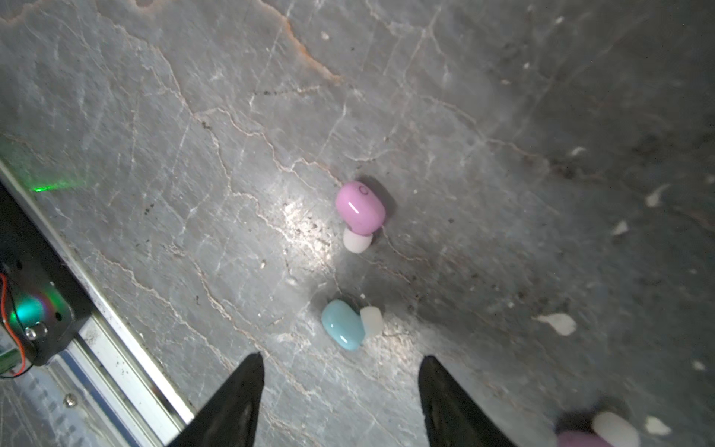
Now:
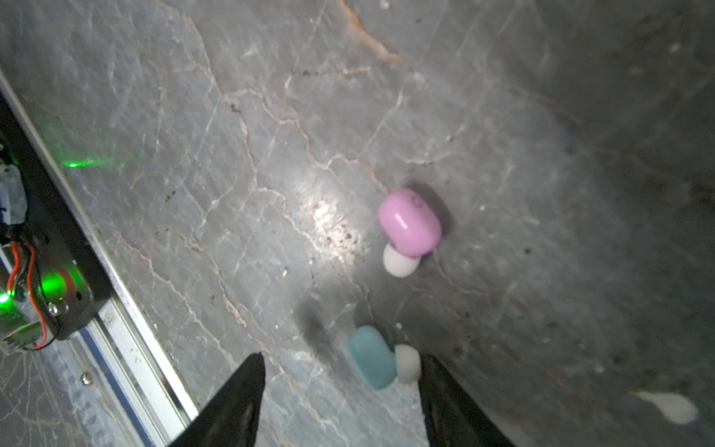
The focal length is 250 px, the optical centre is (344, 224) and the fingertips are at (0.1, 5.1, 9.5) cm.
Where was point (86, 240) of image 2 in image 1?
[62, 261]
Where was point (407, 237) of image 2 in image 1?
[359, 219]
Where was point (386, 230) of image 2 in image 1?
[343, 216]
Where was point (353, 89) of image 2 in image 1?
[306, 104]
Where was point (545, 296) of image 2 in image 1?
[467, 254]
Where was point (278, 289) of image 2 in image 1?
[258, 281]
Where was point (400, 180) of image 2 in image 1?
[351, 175]
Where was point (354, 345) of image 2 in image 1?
[327, 319]
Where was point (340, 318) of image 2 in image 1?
[314, 297]
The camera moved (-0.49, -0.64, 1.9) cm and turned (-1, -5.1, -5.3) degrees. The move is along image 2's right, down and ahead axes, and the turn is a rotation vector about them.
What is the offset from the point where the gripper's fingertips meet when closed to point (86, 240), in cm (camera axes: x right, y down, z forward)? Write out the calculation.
In image 1: (62, 261)
Lens distortion: small
Without the rotation = (62, 261) rotated by (1, 5.1, 5.3) degrees = (107, 231)
Parallax in x = 107 - 86 = 21 px
Pixels from centre = 107 - 344 = -237 px
Depth = (focal length × move right - pixels from centre × move ahead) / parallax = (250 × (-0.49) - (-237) × 1.9) / 21 = (-122.5 - (-450.3)) / 21 = 327.8 / 21 = 15.6 cm
Right of the camera = (x - centre x) × depth / focal length = (86 - 344) × 15.6 / 250 = -16.1 cm
Down from the camera = (y - centre y) × depth / focal length = (240 - 224) × 15.6 / 250 = 1.0 cm
Offset = (right, down, depth) - fingertips = (-16.1, 1.0, 15.6) - (0.1, 5.1, 9.5) = (-16.2, -4.1, 6.1) cm
Is that point where the fingertips would close? no
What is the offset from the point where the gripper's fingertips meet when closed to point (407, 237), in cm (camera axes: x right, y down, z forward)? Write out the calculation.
In image 1: (359, 219)
Lens distortion: small
Without the rotation = (359, 219) rotated by (1, 5.1, 5.3) degrees = (382, 217)
Parallax in x = 382 - 407 = -25 px
Pixels from centre = 382 - 344 = 38 px
Depth = (focal length × move right - pixels from centre × move ahead) / parallax = (250 × (-0.49) - 38 × 1.9) / (-25) = (-122.5 - 72.2) / (-25) = -194.7 / (-25) = 7.8 cm
Right of the camera = (x - centre x) × depth / focal length = (407 - 344) × 7.8 / 250 = 2.0 cm
Down from the camera = (y - centre y) × depth / focal length = (237 - 224) × 7.8 / 250 = 0.4 cm
Offset = (right, down, depth) - fingertips = (2.0, 0.4, 7.8) - (0.1, 5.1, 9.5) = (1.9, -4.7, -1.7) cm
Is that point where the fingertips would close? no
